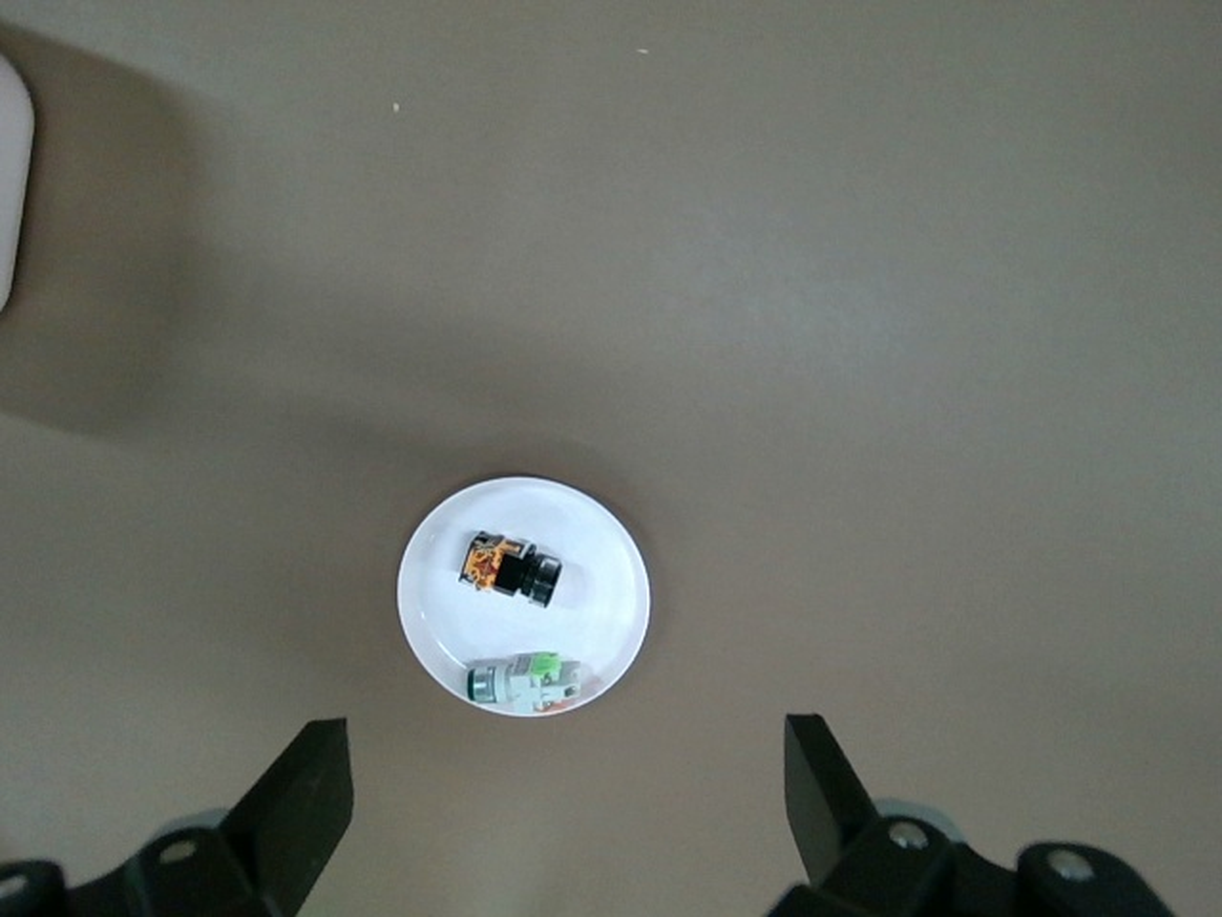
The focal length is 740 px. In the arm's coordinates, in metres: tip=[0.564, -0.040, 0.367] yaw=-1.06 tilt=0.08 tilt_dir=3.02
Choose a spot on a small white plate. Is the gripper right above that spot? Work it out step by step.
Small white plate: at (461, 625)
Going straight down, the gripper lands at: (619, 452)
Offset right in the picture ≈ -0.120 m
Offset up in the picture ≈ -0.131 m
Picture right, in the arm's axes = (cos(yaw), sin(yaw)) = (cos(-1.06), sin(-1.06)) = (0.489, -0.872)
Picture up, in the arm's axes = (-sin(yaw), cos(yaw)) = (0.872, 0.489)
Move = offset right × picture right + offset up × picture up = -0.120 × (0.489, -0.872) + (-0.131) × (0.872, 0.489) = (-0.173, 0.041) m
Target = tip + move = (0.564, -0.040) + (-0.173, 0.041) = (0.391, 0.001) m
Length of the move = √((-0.173)² + 0.041²) = 0.178 m
Lined up (within 0.02 m)? 0.178 ≥ 0.02, so no
